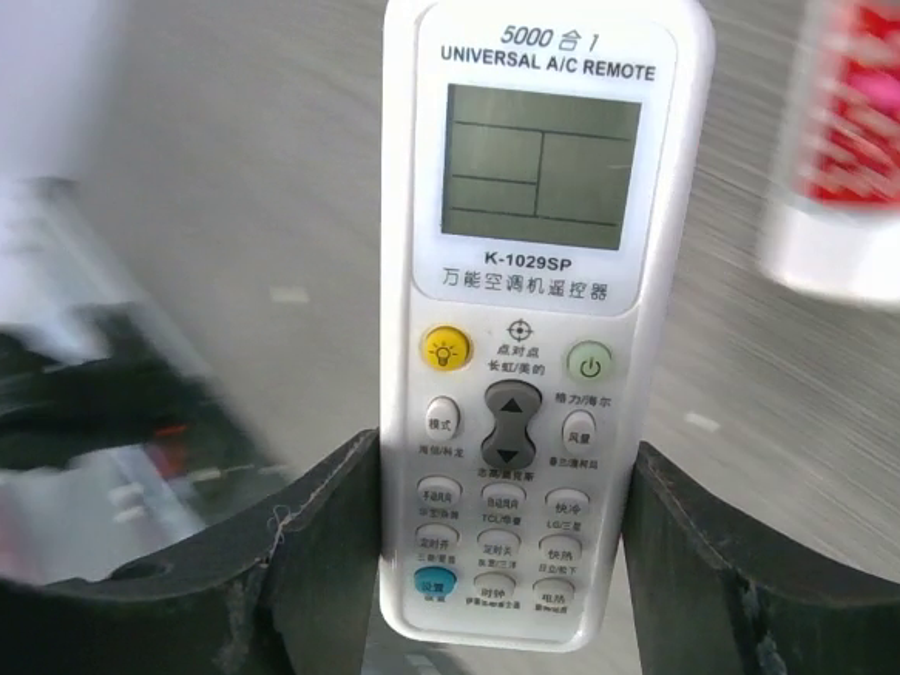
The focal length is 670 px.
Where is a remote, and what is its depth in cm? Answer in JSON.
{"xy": [544, 93], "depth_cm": 10.0}
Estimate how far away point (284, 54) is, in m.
0.42
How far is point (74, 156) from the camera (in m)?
0.60
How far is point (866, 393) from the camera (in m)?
0.24
